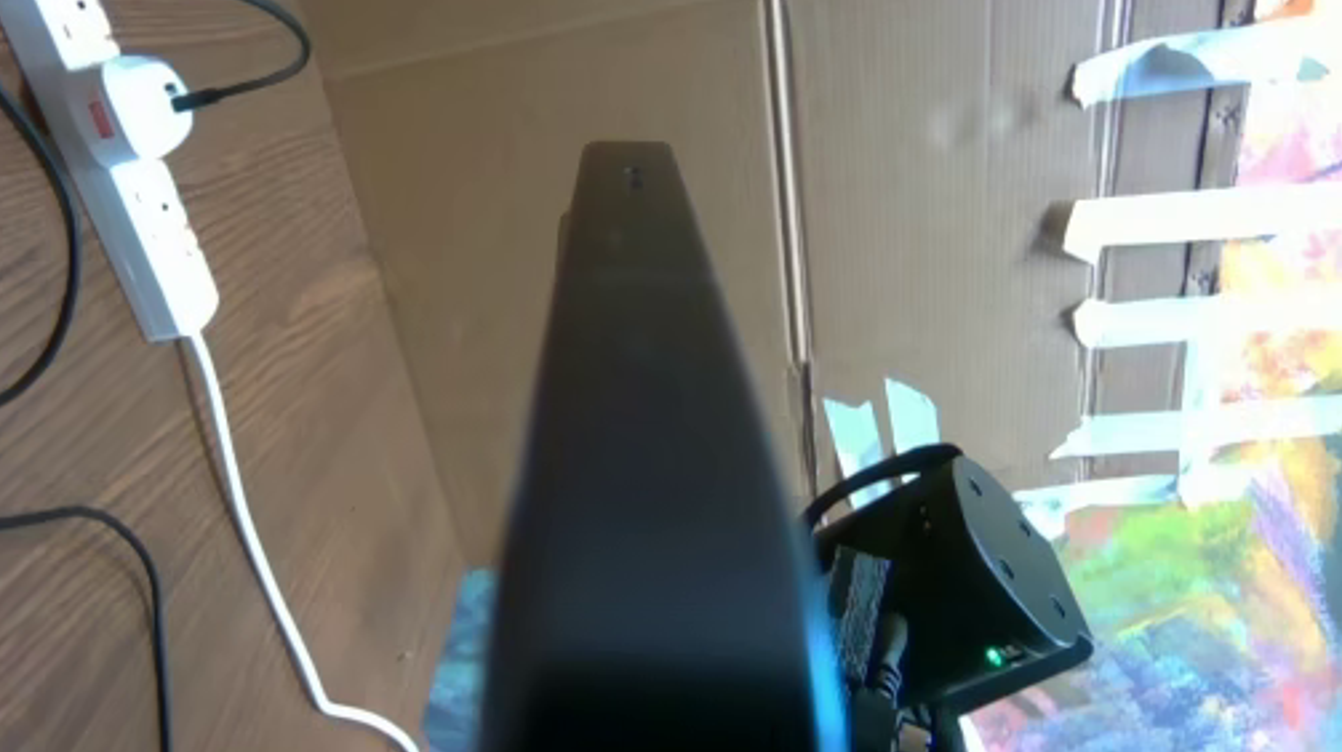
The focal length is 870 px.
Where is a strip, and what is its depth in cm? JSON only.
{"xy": [1247, 54], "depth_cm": 80.2}
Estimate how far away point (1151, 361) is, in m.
0.936
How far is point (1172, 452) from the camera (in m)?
0.986
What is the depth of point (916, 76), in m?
0.825
